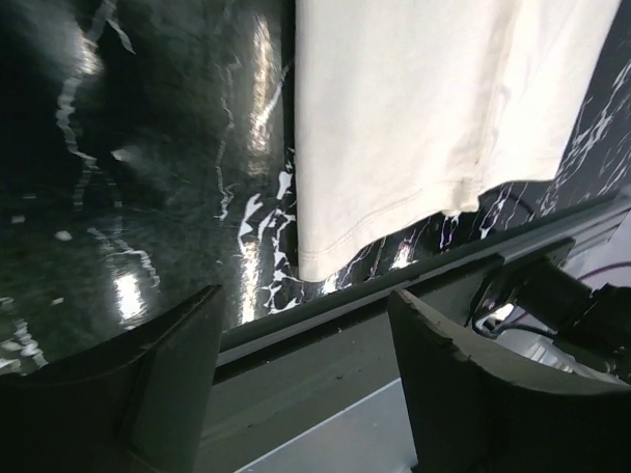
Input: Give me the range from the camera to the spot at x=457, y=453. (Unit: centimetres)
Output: Around 8.1cm.
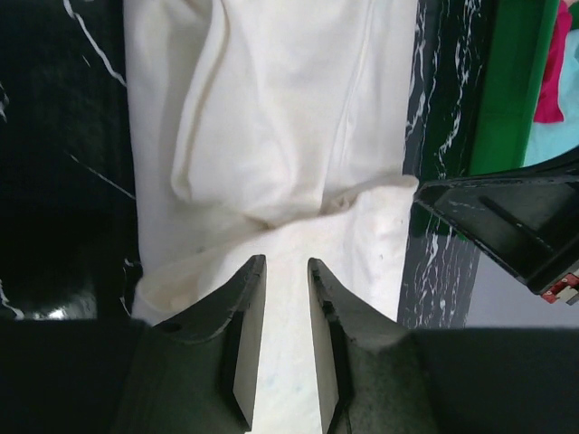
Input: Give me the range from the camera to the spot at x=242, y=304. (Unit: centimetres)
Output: Around 9.2cm.
